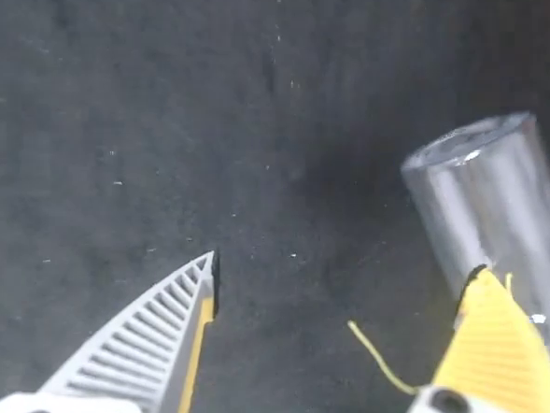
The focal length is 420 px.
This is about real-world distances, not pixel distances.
(1) Point (60,152) is how far from point (39,35)? Reply in plain English.
Solution: Just about 0.05 m.
(2) Range to point (60,152)? Reply in plain English.
Solution: Roughly 0.17 m from the viewpoint.
(3) I wonder if point (45,41) is further away from the camera than point (510,383).
Solution: Yes
(4) how far away is point (362,49) from the camera in this shot
Reply in plain English.
Solution: It's about 0.16 m away.
(5) What depth would a depth sensor at the camera report for point (273,280)? Reply in plain English.
Solution: Somewhere near 0.18 m.
